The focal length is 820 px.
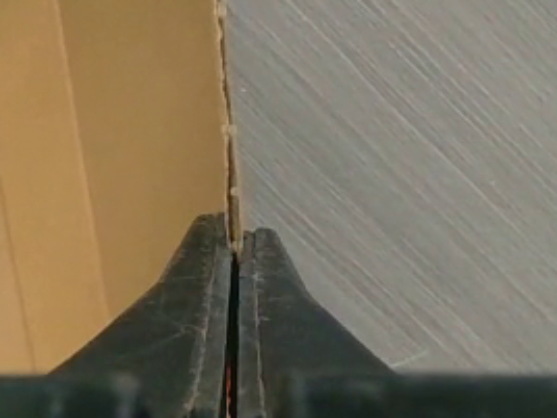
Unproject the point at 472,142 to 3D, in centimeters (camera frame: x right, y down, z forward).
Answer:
(12.8, -4.5, 54.2)

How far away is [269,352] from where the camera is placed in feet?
0.29

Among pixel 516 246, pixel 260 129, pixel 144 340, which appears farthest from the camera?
pixel 516 246

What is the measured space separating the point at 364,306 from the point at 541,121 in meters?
0.18

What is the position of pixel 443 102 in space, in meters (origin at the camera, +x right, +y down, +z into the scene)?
(0.109, -0.071, 0.540)

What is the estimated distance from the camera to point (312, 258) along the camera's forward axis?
495 millimetres

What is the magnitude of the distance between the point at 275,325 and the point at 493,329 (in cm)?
45.7

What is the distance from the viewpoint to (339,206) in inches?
19.88

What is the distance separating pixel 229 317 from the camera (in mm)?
100

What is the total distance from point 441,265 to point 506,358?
2.82 inches

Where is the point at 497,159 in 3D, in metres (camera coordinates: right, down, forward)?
(0.146, -0.034, 0.546)

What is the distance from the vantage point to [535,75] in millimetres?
566

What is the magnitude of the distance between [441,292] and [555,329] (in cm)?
8.5

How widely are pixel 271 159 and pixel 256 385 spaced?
421mm

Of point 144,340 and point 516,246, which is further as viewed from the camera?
point 516,246

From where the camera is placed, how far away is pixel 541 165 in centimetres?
55.6

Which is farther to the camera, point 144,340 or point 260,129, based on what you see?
point 260,129

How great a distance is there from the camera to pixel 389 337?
50.4 cm

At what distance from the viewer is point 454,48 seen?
54.8cm

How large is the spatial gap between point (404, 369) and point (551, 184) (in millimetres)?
164

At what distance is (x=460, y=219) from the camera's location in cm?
53.1

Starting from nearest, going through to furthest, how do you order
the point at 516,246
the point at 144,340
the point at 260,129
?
the point at 144,340 < the point at 260,129 < the point at 516,246
